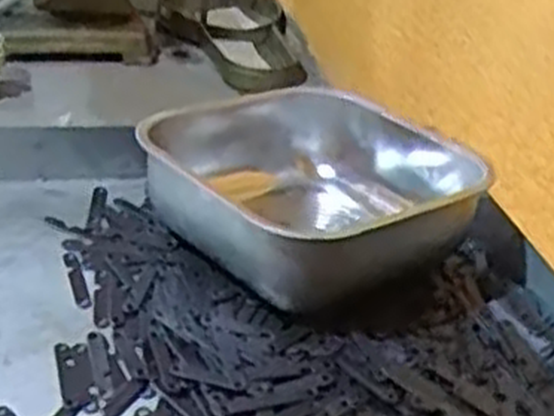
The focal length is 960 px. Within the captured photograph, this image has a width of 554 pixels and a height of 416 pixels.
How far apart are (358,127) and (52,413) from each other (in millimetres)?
299

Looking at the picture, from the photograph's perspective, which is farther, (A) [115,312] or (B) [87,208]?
(B) [87,208]

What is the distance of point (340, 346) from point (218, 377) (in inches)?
2.76

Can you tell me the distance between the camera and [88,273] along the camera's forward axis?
56.8 cm

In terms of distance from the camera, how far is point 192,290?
555 millimetres

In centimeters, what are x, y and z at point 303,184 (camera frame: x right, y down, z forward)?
(1.8, -1.7, 67.0)

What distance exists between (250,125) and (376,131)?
87 mm

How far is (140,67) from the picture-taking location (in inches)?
107.98

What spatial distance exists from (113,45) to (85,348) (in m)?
2.289

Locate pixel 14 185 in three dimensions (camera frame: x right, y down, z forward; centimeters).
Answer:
(-17.1, -1.5, 63.3)

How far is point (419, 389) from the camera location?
498mm

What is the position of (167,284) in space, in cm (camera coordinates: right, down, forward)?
(-6.3, 4.4, 55.8)

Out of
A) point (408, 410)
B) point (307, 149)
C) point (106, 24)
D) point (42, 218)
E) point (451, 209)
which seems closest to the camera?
point (408, 410)

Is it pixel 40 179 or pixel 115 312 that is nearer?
pixel 115 312

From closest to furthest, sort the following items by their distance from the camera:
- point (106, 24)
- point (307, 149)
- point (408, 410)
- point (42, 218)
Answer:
point (408, 410), point (42, 218), point (307, 149), point (106, 24)

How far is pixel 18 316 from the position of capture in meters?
0.523

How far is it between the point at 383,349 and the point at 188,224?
5.67 inches

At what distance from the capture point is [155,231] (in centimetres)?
60.3

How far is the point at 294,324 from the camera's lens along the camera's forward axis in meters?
0.528

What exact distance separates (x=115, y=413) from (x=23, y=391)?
0.159ft

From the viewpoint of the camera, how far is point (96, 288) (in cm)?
56.2

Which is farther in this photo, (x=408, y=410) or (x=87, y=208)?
(x=87, y=208)

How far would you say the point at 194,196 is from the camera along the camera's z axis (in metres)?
0.562
